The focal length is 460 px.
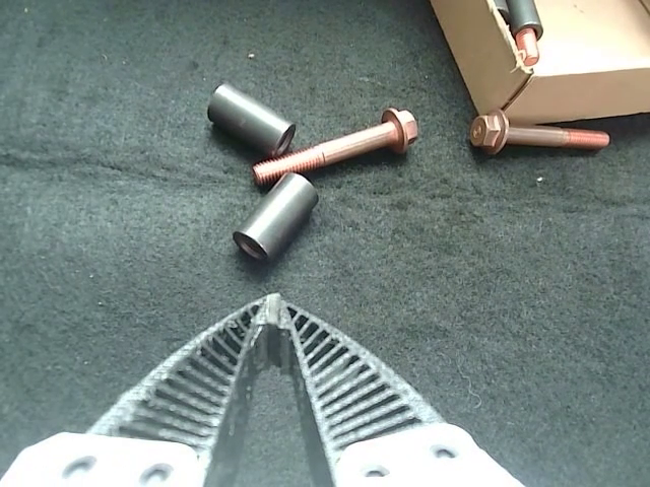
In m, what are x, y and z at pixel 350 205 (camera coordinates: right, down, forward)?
(0.017, -0.015, 0.226)

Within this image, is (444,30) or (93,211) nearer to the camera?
(93,211)

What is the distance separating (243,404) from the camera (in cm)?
9.9

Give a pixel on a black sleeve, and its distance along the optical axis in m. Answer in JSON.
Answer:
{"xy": [276, 217], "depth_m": 0.199}

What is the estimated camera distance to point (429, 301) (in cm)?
21.3

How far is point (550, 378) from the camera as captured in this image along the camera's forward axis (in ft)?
0.69

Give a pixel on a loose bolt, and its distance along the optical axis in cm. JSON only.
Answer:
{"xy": [334, 147], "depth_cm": 22.3}

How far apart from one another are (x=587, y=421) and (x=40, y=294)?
23.8 cm

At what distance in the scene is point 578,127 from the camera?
0.27m

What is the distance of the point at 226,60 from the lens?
9.63 inches

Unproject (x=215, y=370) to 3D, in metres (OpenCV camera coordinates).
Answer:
(-0.021, 0.028, 0.095)

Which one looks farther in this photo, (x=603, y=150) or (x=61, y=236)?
(x=603, y=150)

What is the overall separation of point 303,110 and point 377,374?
176 mm

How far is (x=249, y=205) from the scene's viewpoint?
0.714 feet

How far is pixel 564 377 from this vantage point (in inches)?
8.31

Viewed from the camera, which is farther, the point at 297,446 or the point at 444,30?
the point at 444,30

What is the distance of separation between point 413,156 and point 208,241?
11.5 cm

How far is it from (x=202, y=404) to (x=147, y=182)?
0.14 m

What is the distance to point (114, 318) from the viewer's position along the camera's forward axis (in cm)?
18.7
